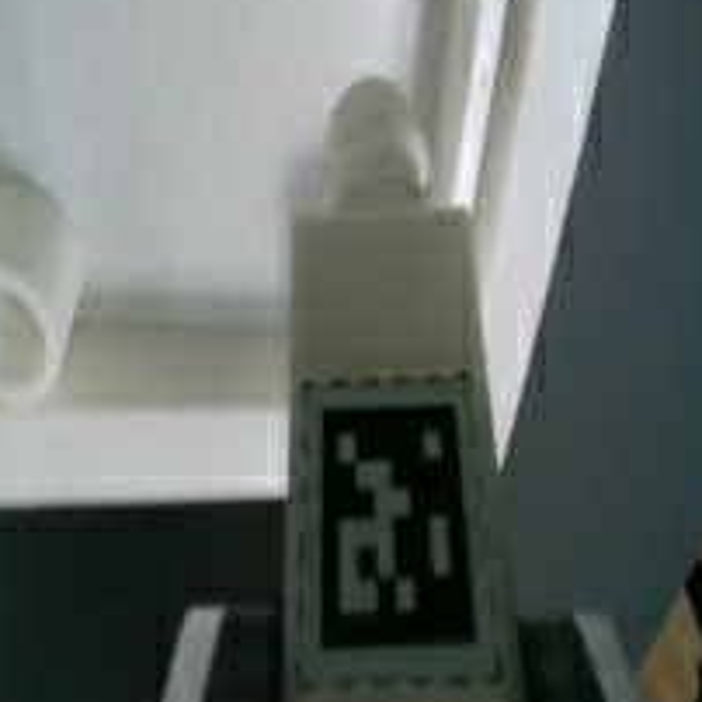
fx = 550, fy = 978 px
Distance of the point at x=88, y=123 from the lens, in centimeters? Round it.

Roughly 17 cm

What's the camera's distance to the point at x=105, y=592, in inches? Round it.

Roughly 10 in

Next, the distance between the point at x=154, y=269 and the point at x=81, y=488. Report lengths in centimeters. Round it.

Roughly 5 cm

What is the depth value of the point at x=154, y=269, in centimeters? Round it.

Roughly 19 cm

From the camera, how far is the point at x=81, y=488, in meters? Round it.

Roughly 0.19 m

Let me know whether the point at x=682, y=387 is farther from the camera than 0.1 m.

Yes

